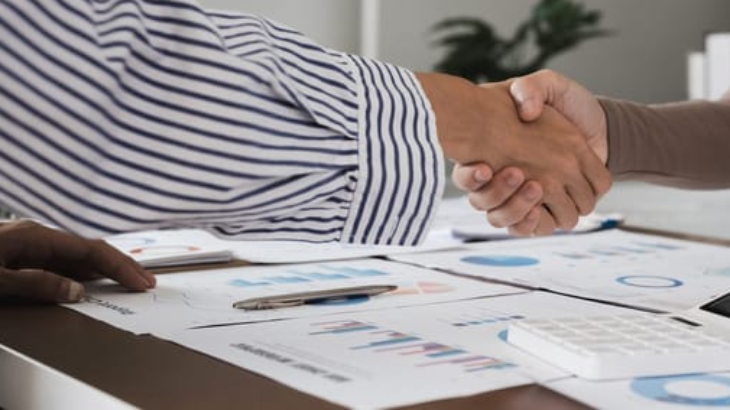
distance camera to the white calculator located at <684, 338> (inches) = 36.0
